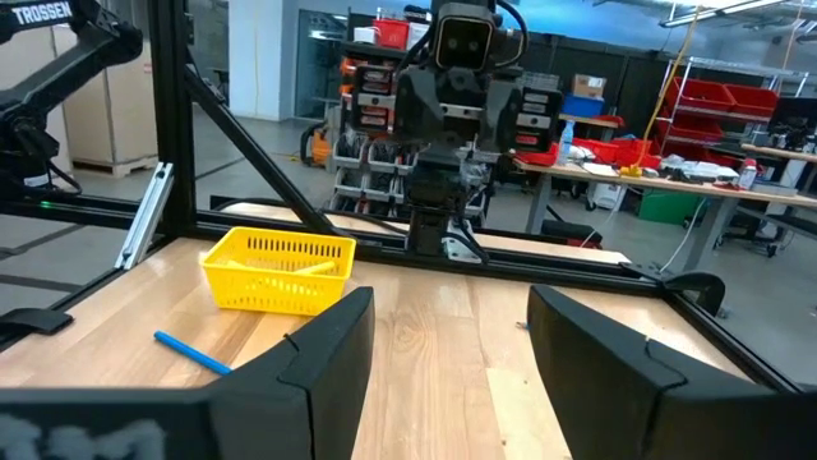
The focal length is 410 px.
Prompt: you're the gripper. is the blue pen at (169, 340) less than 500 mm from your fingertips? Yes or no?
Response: yes

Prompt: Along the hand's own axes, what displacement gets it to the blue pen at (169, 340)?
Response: 233 mm to the left, 170 mm down, 218 mm forward

